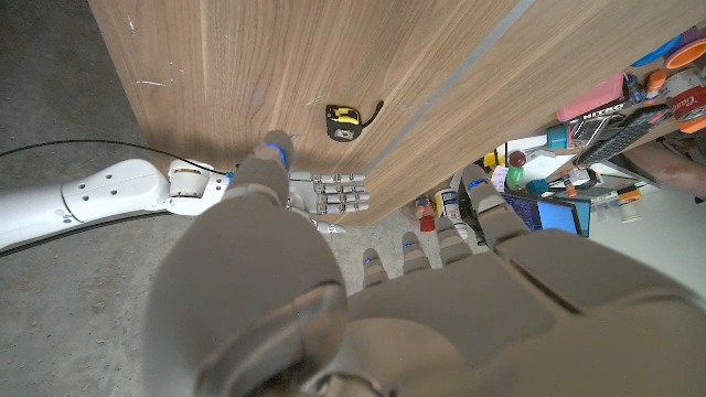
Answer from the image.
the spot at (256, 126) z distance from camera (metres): 0.465
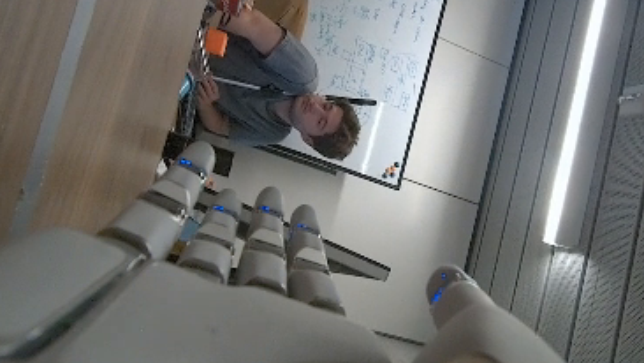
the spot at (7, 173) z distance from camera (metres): 0.199
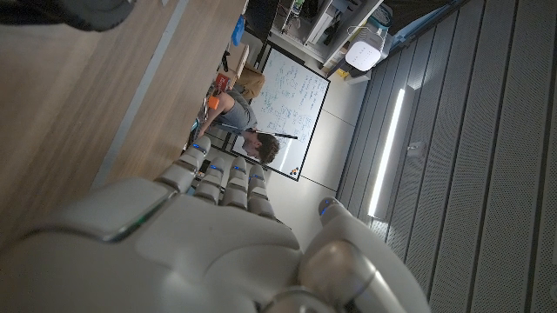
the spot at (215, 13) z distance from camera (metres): 0.321
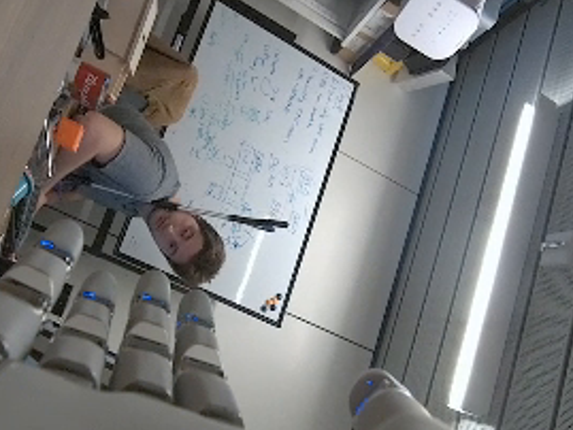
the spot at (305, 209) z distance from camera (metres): 2.221
